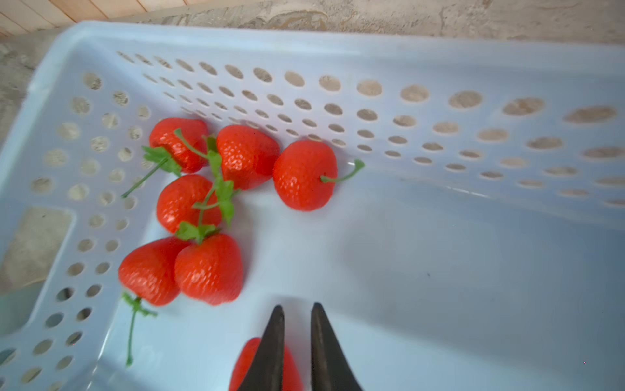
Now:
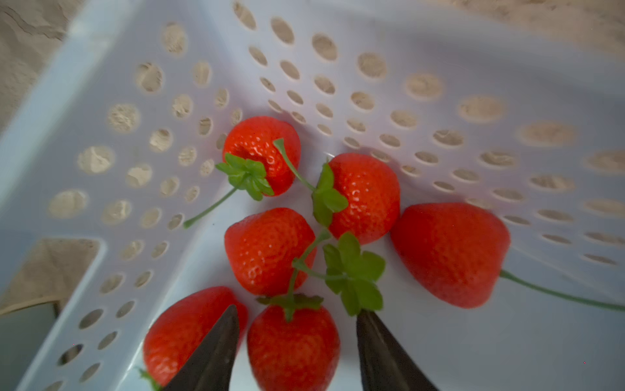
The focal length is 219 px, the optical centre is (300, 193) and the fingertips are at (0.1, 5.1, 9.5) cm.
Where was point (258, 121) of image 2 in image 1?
[167, 121]
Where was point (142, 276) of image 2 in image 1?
[110, 242]
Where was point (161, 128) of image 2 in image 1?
[98, 136]
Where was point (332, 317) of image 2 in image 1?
[231, 238]
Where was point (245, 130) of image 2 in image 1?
[159, 129]
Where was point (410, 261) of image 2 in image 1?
[277, 190]
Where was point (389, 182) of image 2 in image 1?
[253, 139]
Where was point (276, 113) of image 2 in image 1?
[189, 114]
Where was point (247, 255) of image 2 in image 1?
[165, 209]
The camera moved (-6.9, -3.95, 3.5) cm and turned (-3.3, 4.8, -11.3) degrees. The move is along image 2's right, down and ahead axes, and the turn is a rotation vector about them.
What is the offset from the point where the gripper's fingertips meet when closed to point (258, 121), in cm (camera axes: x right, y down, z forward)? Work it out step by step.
Same point in image 1: (167, 121)
Lens distortion: small
With the camera's turn undone = (167, 121) rotated by (3.3, -4.8, 11.3) degrees = (157, 74)
Disparity in x = 157 - 258 = -101 px
Pixels from centre = 157 - 300 = -143 px
Depth = (focal length * move right - pixels from centre * move ahead) / disparity = (219 * (-6.9) - (-143) * 3.5) / (-101) = (-1511.1 - (-500.5)) / (-101) = -1010.6 / (-101) = 10.0 cm
Right of the camera ≈ -1.9 cm
Down from the camera ≈ -3.0 cm
Offset = (right, down, depth) - fingertips = (-1.9, -3.0, 10.0) - (0.1, 5.1, 9.5) = (-2.0, -8.1, 0.5) cm
Between the fingers? no
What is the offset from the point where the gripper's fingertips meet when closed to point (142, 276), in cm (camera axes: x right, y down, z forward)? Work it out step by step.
Same point in image 1: (110, 242)
Lens distortion: small
With the camera's turn undone = (110, 242) rotated by (3.3, -4.8, 11.3) degrees = (71, 190)
Disparity in y = 190 - 276 = -86 px
Pixels from centre = 190 - 193 = -3 px
Depth = (focal length * move down - pixels from centre * move ahead) / disparity = (219 * (-3.95) - (-3) * 3.5) / (-86) = (-865.05 - (-10.5)) / (-86) = -854.55 / (-86) = 9.9 cm
Right of the camera ≈ -7.2 cm
Down from the camera ≈ 3.5 cm
Offset = (right, down, depth) - fingertips = (-7.2, 3.5, 9.9) - (0.1, 5.1, 9.5) = (-7.3, -1.6, 0.4) cm
Between the fingers? no
